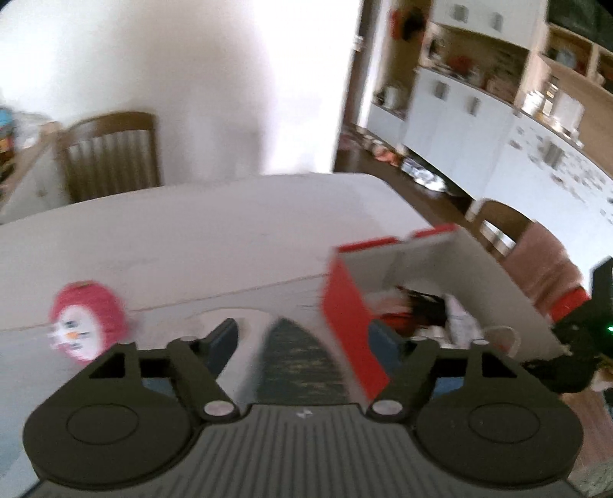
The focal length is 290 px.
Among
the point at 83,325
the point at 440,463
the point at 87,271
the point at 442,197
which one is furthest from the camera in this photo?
the point at 442,197

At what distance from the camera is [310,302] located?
15.01 inches

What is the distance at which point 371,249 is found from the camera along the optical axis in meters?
0.32

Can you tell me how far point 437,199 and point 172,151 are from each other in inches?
78.96

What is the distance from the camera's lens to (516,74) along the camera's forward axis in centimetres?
135.9

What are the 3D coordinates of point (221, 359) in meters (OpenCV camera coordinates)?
(-0.036, 0.045, 0.115)

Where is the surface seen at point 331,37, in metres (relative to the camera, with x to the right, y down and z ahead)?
(0.120, -0.933, 0.966)

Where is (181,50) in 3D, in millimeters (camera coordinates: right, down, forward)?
(-462, -769, 800)

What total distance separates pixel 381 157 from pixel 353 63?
117.3 centimetres

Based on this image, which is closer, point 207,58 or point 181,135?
point 207,58

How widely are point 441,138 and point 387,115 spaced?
2.421ft

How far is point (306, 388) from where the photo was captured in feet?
0.96

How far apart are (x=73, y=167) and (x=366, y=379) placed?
1.25 metres

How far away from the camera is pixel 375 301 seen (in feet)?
1.27

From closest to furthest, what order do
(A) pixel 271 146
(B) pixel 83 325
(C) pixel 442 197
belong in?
(B) pixel 83 325 < (A) pixel 271 146 < (C) pixel 442 197

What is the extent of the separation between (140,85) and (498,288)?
1.23 meters

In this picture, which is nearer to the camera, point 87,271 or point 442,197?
point 87,271

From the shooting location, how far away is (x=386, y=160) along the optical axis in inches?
99.96

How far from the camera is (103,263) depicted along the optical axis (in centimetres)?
37.3

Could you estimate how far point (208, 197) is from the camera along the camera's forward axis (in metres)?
0.52

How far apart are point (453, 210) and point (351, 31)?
161.9cm

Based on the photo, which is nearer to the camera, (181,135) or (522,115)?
(181,135)

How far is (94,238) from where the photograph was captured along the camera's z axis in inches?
16.03
